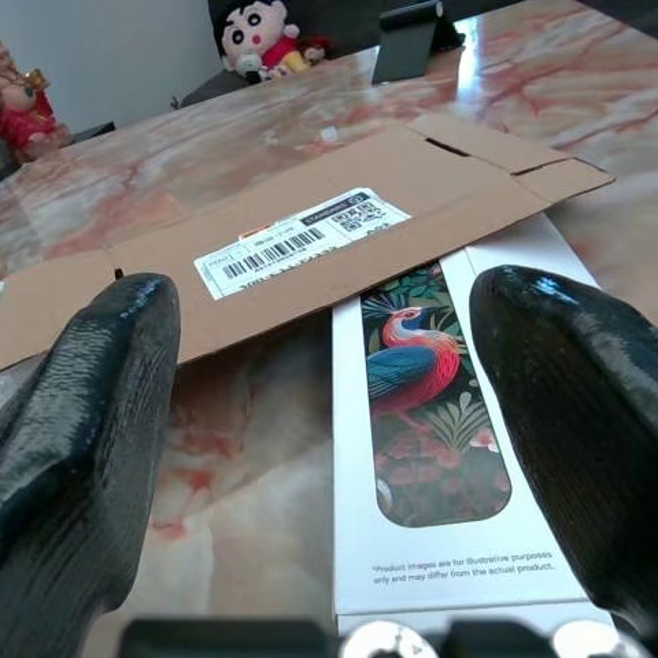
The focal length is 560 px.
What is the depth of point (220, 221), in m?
0.325
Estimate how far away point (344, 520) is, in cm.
16.0
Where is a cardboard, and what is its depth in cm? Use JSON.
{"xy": [466, 178], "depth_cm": 26.2}
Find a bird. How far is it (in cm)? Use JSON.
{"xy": [417, 363], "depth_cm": 19.3}
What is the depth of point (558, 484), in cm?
7.5
